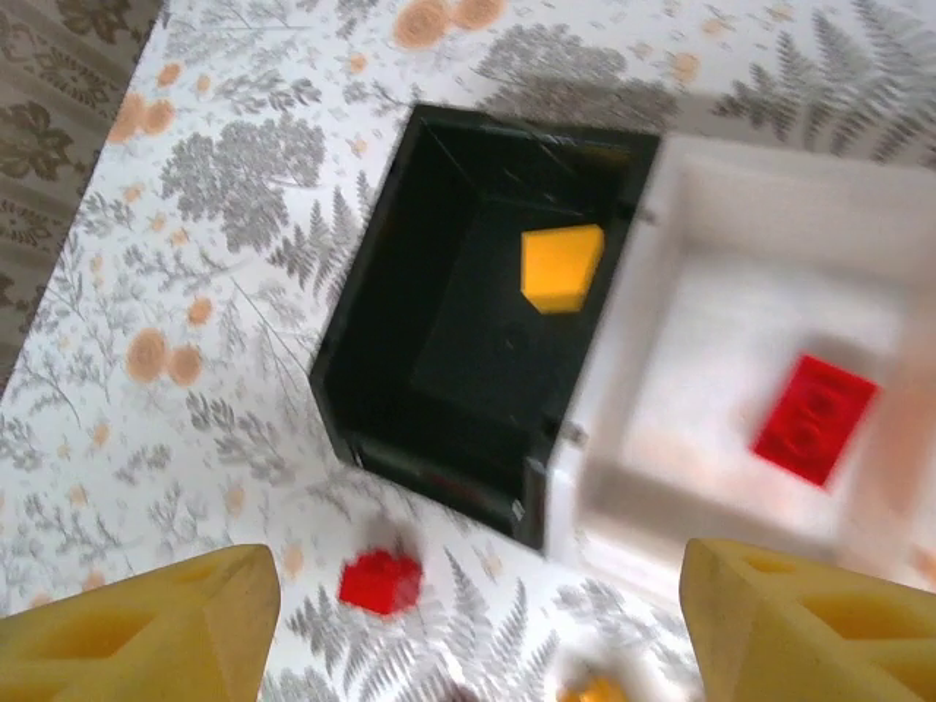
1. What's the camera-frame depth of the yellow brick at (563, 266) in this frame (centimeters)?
It's roughly 27.5 cm from the lens.
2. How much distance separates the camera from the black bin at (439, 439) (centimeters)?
Maybe 31.4 cm.
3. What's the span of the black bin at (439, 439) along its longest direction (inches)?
It measures roughly 7.0 in.
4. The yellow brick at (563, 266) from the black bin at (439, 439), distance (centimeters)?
My estimate is 11.5 cm.
